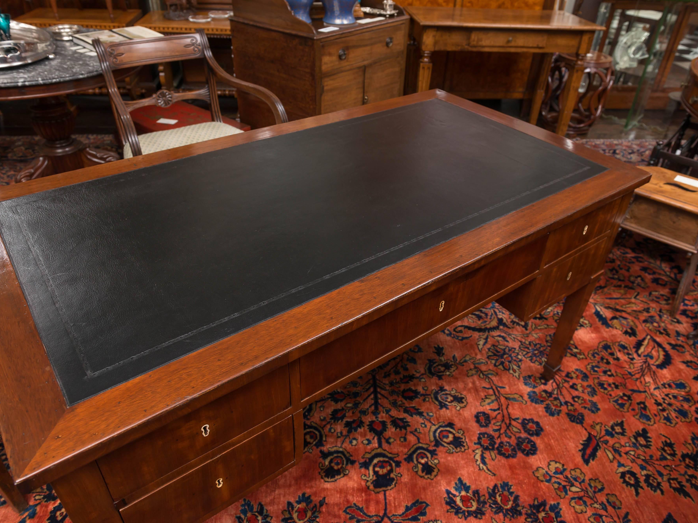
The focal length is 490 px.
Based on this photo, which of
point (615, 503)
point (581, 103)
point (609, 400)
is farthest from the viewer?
point (581, 103)

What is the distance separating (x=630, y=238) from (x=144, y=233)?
294 centimetres

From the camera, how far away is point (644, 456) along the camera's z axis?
5.84 feet

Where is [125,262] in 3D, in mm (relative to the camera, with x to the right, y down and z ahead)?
(-503, 2, 1106)

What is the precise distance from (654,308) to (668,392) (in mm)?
596

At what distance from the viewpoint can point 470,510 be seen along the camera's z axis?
1.60m

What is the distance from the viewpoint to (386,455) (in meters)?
1.76

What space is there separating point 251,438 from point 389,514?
2.57 feet

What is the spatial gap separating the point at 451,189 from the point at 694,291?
198cm

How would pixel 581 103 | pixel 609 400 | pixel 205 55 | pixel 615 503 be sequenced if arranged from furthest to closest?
pixel 581 103 > pixel 205 55 > pixel 609 400 > pixel 615 503

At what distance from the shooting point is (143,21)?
4193 mm

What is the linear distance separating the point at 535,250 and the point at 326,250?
646 mm

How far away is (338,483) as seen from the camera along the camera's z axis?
1.67 m

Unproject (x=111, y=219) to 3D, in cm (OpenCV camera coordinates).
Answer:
(-61, -11, 126)

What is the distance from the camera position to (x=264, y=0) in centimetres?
291

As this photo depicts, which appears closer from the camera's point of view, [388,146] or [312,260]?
[312,260]

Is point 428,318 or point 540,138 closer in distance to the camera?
point 428,318

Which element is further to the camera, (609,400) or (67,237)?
(609,400)

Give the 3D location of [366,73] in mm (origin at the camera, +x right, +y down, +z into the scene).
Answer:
(120, -1253, 3231)

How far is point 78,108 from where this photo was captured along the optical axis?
167 inches

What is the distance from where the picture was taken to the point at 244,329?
95 cm

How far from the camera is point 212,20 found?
429cm

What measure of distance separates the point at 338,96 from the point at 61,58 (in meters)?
1.57
